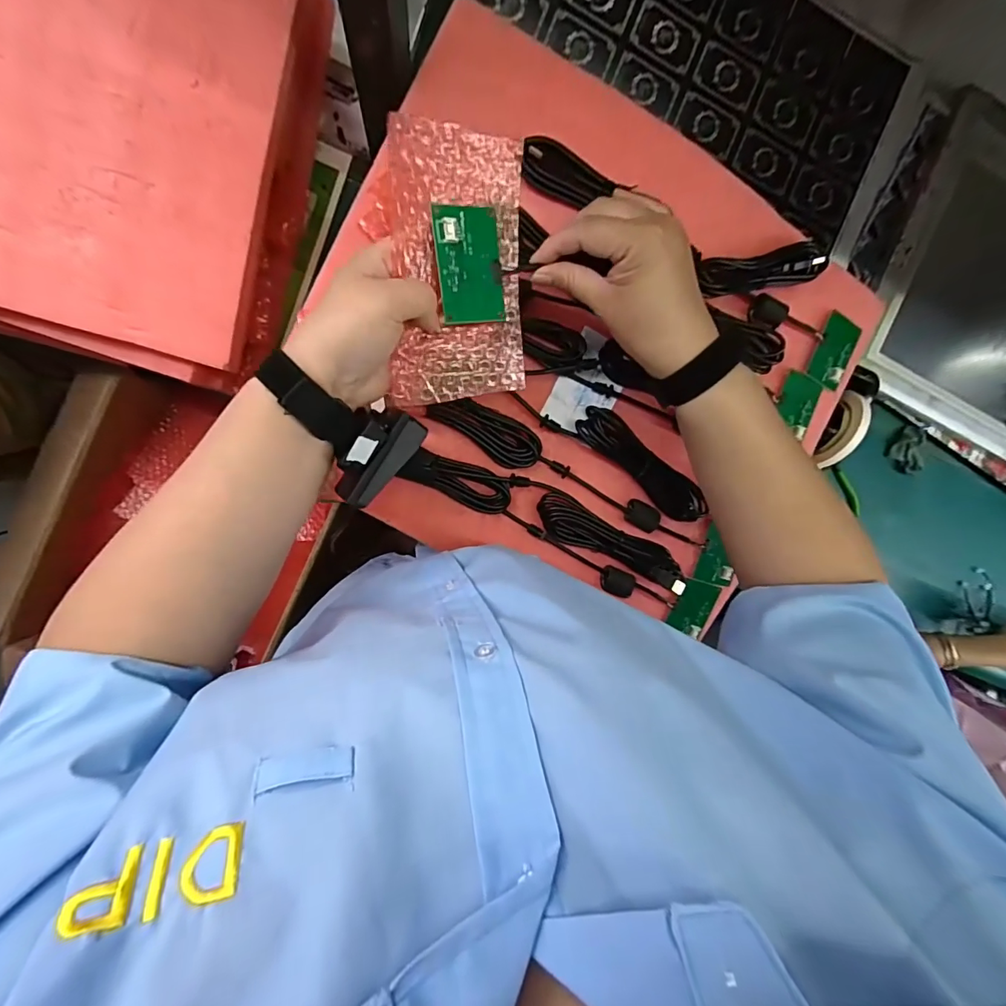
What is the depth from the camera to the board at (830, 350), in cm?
47.6
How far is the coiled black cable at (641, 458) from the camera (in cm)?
44.6
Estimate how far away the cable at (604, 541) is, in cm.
45.1
